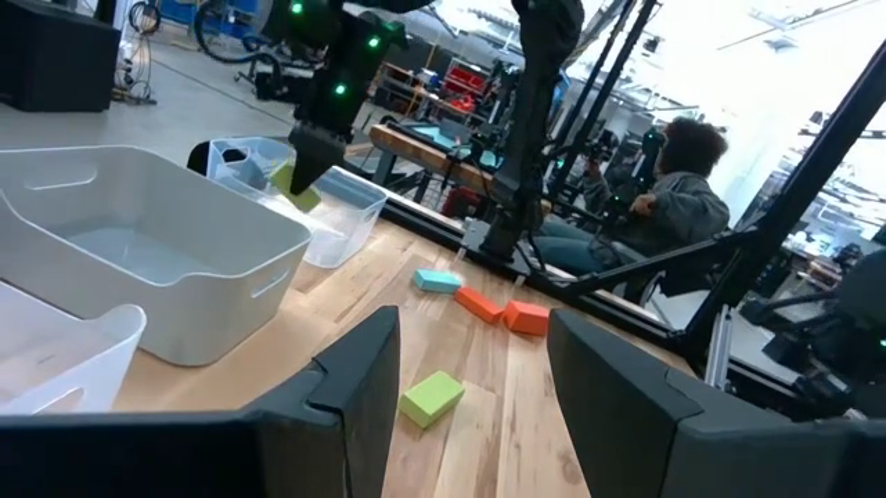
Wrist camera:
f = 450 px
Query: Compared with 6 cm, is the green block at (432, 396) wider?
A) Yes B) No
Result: B) No
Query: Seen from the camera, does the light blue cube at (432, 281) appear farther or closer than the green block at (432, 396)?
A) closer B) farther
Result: B) farther
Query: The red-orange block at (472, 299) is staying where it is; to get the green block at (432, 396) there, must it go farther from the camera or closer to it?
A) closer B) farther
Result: B) farther
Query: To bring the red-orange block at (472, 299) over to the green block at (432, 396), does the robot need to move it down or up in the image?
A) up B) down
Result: B) down
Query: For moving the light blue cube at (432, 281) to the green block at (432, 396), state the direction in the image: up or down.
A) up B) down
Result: B) down
